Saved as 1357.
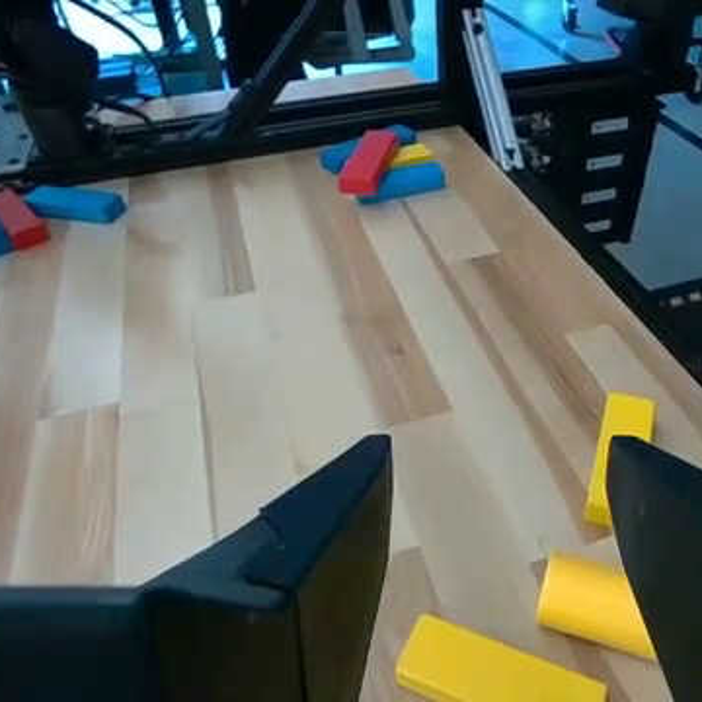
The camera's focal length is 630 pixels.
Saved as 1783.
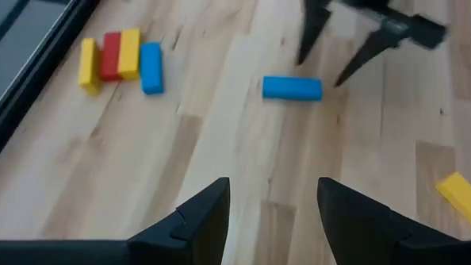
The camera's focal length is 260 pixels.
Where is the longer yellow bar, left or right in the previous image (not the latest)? right
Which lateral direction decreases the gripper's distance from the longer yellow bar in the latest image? left
